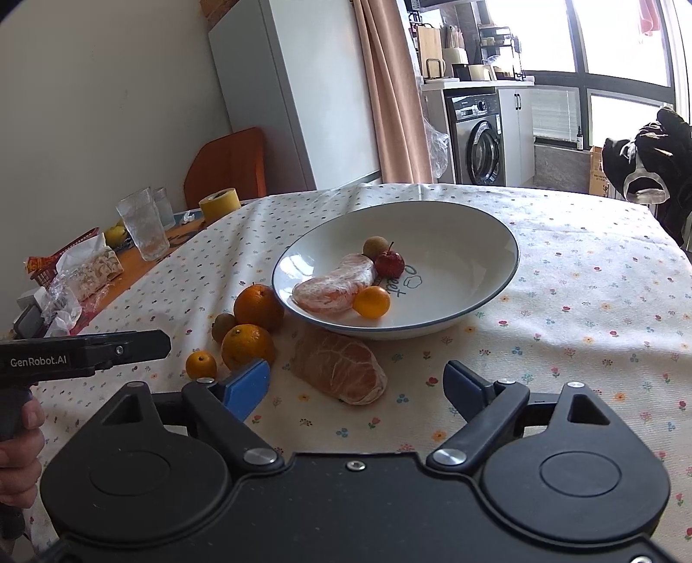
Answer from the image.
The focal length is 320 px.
the red fruit seen at column 390, row 264 aperture needed	25 mm
